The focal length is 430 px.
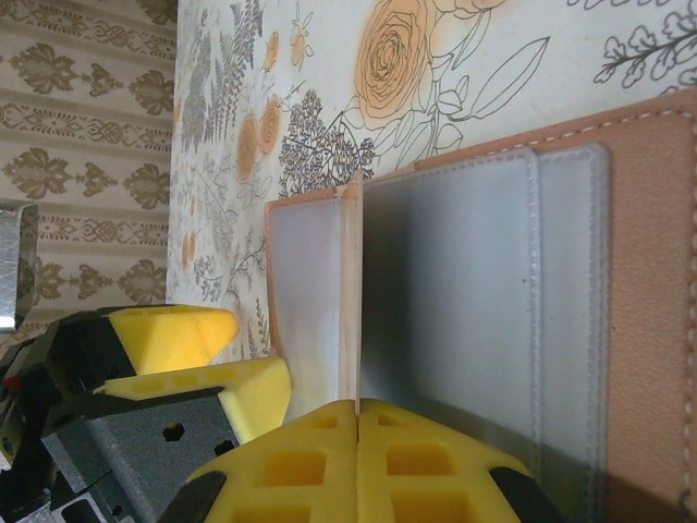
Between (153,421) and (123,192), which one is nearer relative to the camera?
(153,421)

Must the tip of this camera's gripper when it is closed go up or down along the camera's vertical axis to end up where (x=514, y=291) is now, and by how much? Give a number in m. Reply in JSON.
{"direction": "up", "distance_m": 0.030}

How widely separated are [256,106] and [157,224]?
0.451m

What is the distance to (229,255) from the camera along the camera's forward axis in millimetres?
276

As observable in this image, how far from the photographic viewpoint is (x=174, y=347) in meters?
0.224

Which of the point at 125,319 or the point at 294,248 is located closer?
the point at 294,248

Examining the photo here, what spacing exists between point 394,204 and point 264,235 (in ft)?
0.382

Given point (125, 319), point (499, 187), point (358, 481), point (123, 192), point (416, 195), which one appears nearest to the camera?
point (358, 481)

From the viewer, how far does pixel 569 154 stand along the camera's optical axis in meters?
0.072

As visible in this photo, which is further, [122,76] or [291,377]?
[122,76]

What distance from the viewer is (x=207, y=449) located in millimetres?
130

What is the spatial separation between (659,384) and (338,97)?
128mm

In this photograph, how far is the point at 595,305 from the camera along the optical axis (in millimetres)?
68

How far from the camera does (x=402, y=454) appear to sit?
0.071 m

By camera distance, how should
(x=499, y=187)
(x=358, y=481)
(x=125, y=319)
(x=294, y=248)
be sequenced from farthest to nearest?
1. (x=125, y=319)
2. (x=294, y=248)
3. (x=499, y=187)
4. (x=358, y=481)

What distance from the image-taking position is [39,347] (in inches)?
6.99

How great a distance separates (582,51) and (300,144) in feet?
0.408

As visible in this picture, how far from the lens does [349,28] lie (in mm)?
147

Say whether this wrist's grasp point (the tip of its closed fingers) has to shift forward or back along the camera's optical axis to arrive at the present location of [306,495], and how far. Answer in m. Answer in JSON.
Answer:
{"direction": "back", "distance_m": 0.035}

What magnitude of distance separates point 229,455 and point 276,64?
0.193 meters

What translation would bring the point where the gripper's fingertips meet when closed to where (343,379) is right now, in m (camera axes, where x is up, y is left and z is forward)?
(-0.001, 0.004, 0.038)

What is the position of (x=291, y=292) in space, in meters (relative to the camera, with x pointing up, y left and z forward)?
(-0.013, 0.024, 0.170)

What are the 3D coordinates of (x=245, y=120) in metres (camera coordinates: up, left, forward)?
(0.084, 0.064, 0.254)

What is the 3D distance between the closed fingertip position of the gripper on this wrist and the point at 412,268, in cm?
3.9

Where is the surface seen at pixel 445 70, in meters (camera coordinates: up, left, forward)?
(0.046, -0.023, 0.103)

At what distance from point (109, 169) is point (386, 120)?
59.5cm

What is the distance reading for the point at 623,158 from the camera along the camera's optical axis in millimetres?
65
